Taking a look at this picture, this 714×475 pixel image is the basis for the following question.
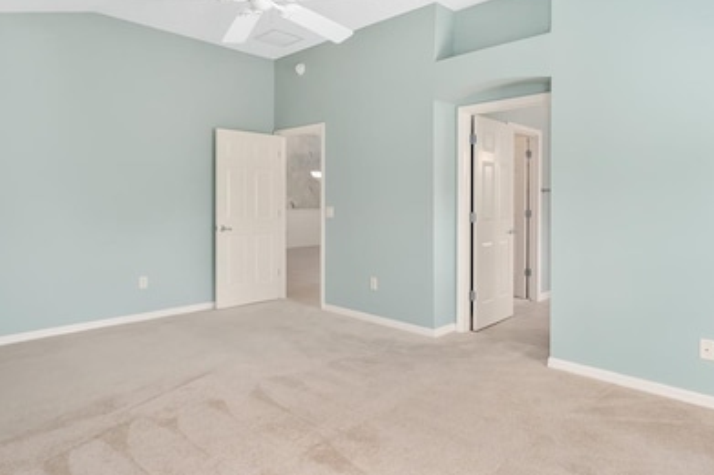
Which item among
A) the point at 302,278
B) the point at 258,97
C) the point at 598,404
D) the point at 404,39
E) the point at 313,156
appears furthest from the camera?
the point at 313,156

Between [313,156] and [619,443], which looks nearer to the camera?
[619,443]

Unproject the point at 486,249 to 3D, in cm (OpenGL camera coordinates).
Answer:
(126, -10, -452)

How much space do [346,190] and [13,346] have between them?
314 centimetres

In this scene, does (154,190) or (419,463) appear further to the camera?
(154,190)

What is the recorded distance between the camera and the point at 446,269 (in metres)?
4.34

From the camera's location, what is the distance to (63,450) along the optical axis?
2.48 meters

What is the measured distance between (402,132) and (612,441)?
2.92 metres

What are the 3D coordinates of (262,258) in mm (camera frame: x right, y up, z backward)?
(-1094, -220, -5685)

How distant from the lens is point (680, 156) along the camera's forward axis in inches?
109

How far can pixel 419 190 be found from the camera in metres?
4.27

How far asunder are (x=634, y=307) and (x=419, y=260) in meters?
1.79

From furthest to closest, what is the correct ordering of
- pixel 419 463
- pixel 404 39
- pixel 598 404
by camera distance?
pixel 404 39, pixel 598 404, pixel 419 463

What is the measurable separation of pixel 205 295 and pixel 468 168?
314 cm

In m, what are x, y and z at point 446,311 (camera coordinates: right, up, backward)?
(0.83, -0.66, -4.36)

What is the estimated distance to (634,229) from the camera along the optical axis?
2.98 meters

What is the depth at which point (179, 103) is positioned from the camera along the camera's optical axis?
5.00 meters

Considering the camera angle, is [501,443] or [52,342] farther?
[52,342]

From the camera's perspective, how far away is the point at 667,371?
9.59 ft

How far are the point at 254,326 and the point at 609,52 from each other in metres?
3.73

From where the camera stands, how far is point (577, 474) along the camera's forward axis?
217cm

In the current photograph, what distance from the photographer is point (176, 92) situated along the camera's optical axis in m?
4.97

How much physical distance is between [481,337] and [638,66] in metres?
2.47
